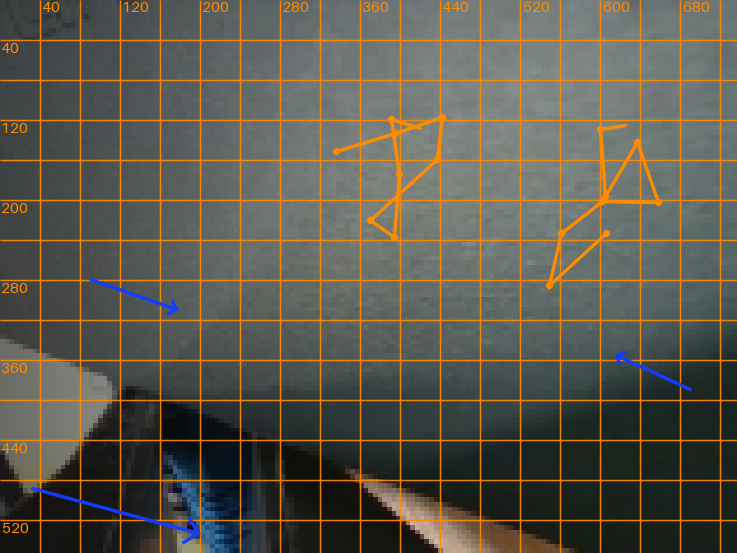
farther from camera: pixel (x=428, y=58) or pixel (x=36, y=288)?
pixel (x=36, y=288)
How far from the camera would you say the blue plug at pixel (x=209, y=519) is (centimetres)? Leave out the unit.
13.4
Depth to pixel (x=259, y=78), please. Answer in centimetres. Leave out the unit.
7.6
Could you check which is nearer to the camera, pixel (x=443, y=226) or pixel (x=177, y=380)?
pixel (x=443, y=226)
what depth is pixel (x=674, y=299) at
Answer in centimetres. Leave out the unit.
5.6
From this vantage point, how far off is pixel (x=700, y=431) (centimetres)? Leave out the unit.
5.9
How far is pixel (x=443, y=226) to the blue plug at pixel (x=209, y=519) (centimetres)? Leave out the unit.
8.0
